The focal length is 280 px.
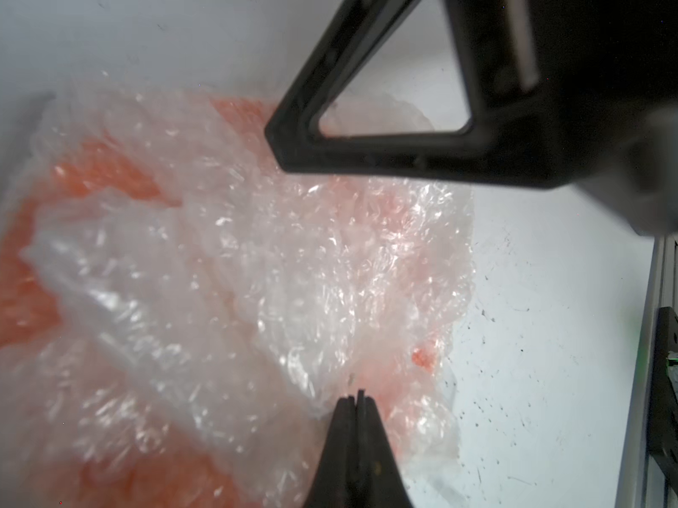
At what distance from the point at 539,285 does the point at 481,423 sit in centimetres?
12.6

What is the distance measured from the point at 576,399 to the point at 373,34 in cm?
26.9

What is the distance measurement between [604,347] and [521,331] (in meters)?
0.126

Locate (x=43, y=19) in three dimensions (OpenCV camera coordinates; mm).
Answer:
(-111, -83, 111)

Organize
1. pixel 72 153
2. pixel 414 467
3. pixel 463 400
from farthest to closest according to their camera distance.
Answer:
pixel 463 400
pixel 414 467
pixel 72 153

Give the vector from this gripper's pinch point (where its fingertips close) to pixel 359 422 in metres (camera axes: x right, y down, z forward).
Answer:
(0.001, -0.004, -0.015)

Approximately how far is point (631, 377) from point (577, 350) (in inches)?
3.60

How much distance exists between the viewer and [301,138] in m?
0.086

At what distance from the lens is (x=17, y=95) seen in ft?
0.324

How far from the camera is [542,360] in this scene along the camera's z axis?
0.658ft

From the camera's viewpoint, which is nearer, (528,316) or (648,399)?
(528,316)

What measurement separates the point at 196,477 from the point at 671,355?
0.439 metres

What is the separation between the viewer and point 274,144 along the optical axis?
8.7cm

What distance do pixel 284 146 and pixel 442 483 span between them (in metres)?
0.159

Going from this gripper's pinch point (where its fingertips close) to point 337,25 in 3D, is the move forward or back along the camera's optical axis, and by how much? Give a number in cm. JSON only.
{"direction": "back", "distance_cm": 2.5}

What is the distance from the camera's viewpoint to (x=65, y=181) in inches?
3.64

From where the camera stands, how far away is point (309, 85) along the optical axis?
0.081 m

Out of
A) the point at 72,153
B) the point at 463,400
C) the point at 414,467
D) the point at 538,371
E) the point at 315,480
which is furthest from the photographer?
the point at 538,371

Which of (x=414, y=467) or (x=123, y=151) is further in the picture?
(x=414, y=467)

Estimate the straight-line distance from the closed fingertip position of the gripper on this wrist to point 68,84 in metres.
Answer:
0.148

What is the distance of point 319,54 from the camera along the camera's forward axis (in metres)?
0.076

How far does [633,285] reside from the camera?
322mm

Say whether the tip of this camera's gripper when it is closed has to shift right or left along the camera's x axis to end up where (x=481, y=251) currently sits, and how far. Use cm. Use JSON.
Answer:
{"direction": "right", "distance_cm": 10.0}

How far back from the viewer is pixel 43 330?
0.078 meters

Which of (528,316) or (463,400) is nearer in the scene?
(463,400)

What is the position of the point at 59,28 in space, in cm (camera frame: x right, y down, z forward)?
(-10.6, -8.1, 11.3)

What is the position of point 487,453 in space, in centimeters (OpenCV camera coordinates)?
(8.2, 10.3, 15.4)
